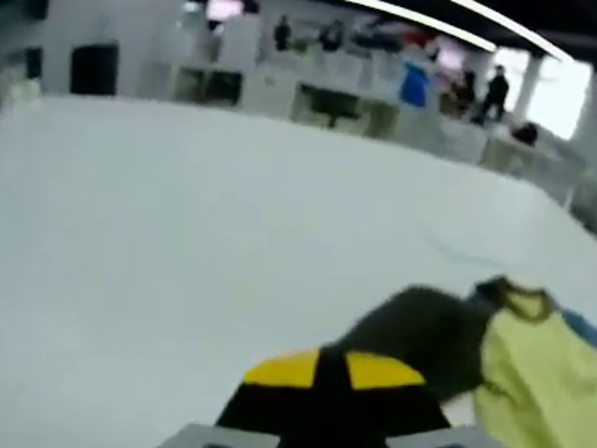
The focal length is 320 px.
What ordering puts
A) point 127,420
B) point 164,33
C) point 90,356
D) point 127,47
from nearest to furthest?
point 127,420 < point 90,356 < point 127,47 < point 164,33

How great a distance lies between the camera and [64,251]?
0.33m

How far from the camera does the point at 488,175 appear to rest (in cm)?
99.3

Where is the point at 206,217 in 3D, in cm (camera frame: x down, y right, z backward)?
(-1.0, -13.8, -46.4)

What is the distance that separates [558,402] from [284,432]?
40.6 centimetres

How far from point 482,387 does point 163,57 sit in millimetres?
2790

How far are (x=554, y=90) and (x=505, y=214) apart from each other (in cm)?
556.9

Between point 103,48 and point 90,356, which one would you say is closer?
point 90,356

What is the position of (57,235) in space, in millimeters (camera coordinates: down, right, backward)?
(18, -343, -353)

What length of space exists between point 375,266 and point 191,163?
0.41 m

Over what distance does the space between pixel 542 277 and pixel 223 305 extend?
1.924ft

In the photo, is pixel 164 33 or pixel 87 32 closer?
pixel 87 32

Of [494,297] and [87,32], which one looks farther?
[87,32]

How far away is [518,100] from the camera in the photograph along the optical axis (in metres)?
4.79

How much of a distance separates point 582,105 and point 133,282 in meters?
5.73

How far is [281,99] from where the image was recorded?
2.16m

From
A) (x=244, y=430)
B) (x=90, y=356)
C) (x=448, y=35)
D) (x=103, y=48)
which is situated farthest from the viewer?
(x=448, y=35)

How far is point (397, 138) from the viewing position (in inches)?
87.49

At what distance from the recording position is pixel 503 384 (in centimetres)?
26.3

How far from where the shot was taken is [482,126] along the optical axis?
7.299ft

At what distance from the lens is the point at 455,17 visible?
4544 mm

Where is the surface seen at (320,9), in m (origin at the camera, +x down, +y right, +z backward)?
(-4.282, 0.335, -5.314)

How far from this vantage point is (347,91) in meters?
2.12
